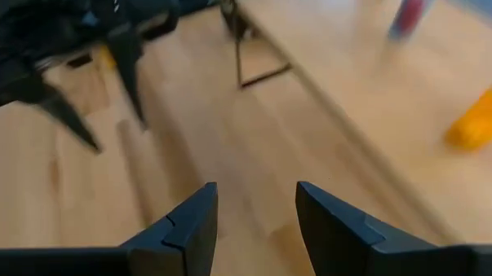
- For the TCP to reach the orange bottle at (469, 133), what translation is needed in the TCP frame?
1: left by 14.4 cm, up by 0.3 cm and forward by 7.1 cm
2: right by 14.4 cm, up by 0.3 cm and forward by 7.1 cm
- 2
